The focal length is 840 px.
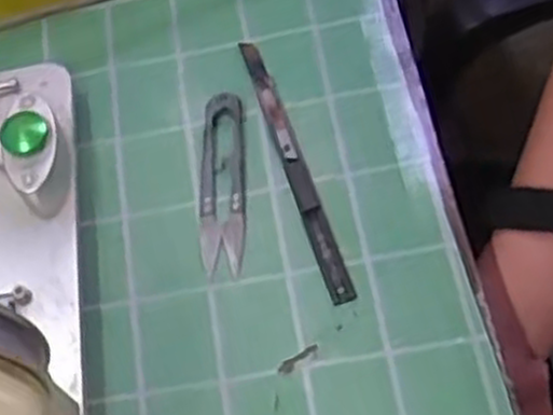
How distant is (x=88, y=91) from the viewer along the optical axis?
47.1 cm

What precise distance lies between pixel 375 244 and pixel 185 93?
136 mm

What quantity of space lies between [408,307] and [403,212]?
0.164 feet

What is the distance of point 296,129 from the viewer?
443 millimetres

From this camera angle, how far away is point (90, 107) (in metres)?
0.466

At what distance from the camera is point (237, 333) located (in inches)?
15.50

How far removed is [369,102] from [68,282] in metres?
0.181

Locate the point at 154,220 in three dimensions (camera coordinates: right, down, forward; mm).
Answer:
(-63, 7, 430)

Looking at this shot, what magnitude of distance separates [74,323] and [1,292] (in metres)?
0.040

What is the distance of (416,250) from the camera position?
40.6 cm

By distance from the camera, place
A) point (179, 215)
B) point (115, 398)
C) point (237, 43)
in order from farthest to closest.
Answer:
point (237, 43) > point (179, 215) > point (115, 398)

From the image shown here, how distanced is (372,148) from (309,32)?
0.264ft

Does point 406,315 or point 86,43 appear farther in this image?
point 86,43

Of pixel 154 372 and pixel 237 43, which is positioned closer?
pixel 154 372

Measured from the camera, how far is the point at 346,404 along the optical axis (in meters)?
0.373

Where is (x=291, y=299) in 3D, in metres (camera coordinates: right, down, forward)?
(0.007, 0.044, 0.399)

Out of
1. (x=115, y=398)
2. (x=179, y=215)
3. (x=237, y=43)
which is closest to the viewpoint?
(x=115, y=398)

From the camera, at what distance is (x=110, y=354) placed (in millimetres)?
396

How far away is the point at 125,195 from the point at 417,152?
0.494 feet

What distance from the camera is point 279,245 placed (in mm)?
414

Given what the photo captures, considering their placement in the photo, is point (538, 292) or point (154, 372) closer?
point (154, 372)

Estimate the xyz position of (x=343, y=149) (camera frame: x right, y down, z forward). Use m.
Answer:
(0.034, -0.029, 0.436)

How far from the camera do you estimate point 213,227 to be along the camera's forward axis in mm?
420
